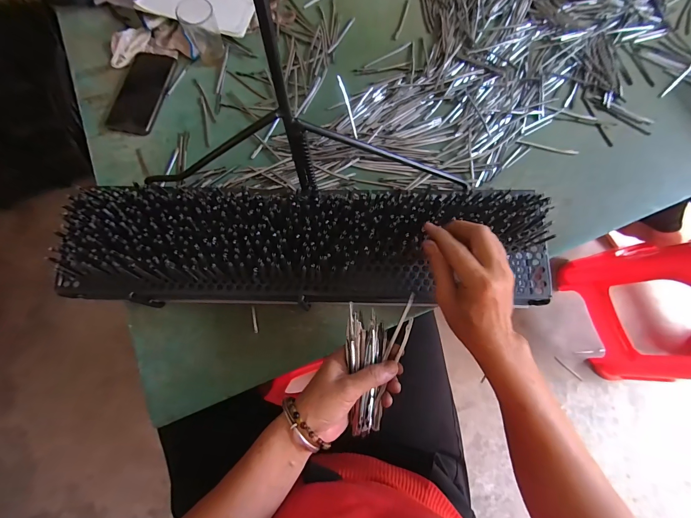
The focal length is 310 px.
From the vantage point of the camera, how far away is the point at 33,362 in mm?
1018

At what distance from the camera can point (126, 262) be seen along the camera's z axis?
34.2 cm

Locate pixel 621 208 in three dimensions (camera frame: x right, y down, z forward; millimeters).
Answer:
(437, -80, 488)

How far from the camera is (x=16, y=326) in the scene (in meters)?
1.051

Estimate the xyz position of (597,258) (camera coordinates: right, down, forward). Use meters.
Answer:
(0.787, -0.002, 0.959)

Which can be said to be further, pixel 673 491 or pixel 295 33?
pixel 673 491

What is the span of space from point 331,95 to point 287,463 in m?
0.554

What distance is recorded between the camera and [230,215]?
0.356m

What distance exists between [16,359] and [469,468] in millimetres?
1501

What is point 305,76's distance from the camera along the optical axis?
56.0cm

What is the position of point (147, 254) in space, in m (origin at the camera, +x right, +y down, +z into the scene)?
(-0.223, -0.005, 0.345)

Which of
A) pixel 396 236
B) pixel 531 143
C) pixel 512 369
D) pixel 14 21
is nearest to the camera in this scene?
pixel 512 369

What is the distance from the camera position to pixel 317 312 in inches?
17.18

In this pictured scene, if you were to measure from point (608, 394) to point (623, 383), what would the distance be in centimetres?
6.6

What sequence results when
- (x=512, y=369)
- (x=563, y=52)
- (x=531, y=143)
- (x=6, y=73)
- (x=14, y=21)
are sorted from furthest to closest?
(x=6, y=73)
(x=14, y=21)
(x=563, y=52)
(x=531, y=143)
(x=512, y=369)

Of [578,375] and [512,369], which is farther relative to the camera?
[578,375]

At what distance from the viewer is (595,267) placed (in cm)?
95.8

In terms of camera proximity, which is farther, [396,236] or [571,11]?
[571,11]

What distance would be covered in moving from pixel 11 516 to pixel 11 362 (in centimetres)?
44.3

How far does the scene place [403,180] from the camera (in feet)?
1.641

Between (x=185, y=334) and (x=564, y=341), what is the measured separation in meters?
1.136

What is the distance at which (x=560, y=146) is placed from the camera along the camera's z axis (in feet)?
1.703

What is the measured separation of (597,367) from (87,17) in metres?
1.610
